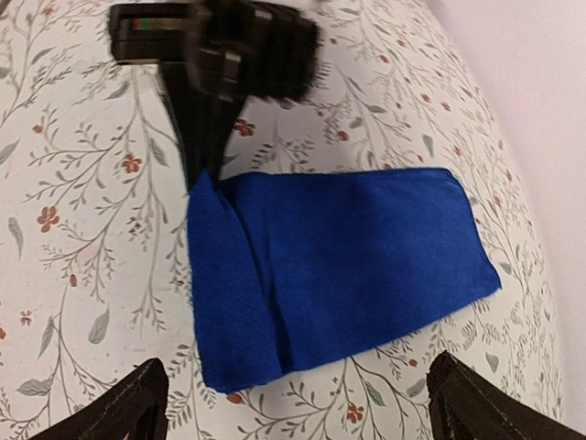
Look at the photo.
Suppose you stand behind the camera facing the same way. Which shoulder, left or right, is the floral table cover located at <96, 284> farther from?
right
To get the floral table cover located at <96, 284> out of the picture by the shortest sideways route, do I slide it right or left?
left
